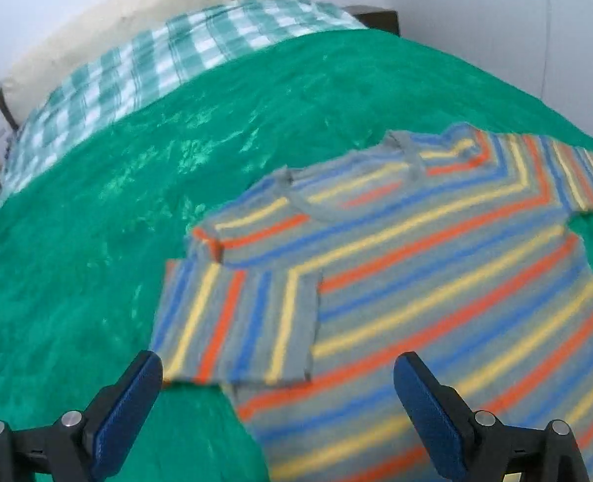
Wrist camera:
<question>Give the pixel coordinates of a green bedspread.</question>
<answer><93, 249></answer>
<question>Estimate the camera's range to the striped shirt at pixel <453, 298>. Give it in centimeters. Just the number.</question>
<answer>22.9</answer>
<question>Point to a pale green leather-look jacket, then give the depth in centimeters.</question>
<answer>Not in view</answer>
